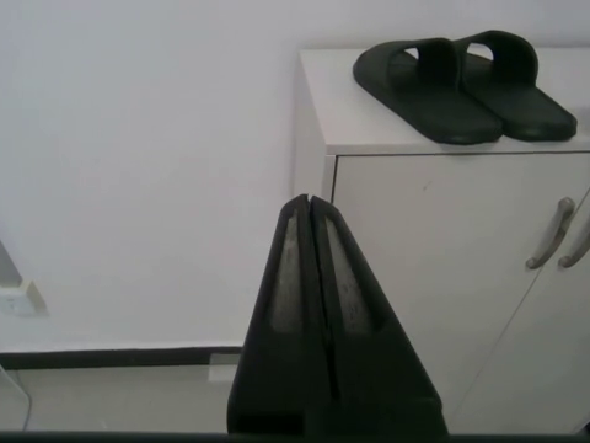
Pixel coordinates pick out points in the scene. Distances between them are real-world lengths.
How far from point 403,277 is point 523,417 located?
40.0 centimetres

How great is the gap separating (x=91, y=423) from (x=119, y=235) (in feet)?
1.261

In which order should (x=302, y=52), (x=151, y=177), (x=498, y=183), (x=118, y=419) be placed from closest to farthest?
1. (x=498, y=183)
2. (x=302, y=52)
3. (x=151, y=177)
4. (x=118, y=419)

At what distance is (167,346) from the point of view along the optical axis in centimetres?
79.0

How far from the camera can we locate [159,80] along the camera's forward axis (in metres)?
0.477

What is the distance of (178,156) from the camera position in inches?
21.23

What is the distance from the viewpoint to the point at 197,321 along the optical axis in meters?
0.753

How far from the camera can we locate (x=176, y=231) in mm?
616

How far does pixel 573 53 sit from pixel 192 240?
0.547m

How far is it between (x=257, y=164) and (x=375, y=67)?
24.8 centimetres

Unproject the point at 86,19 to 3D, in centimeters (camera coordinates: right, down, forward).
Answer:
(-22.9, -22.2, 42.9)

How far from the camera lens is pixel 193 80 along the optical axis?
18.95 inches

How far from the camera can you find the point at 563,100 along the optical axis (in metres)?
0.357

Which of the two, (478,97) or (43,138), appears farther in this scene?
(43,138)

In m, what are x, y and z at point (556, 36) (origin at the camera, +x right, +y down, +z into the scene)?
(0.320, -0.227, 0.508)

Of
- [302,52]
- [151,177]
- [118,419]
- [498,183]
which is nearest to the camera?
[498,183]

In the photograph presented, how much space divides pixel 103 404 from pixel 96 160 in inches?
19.78

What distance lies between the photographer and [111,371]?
80.4 centimetres

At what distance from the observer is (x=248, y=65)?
0.479 meters

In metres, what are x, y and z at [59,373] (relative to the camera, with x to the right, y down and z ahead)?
(-0.484, 0.312, 0.790)

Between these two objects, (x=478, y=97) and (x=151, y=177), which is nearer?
(x=478, y=97)

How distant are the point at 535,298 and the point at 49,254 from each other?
668mm

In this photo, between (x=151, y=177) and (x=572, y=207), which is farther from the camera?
(x=151, y=177)
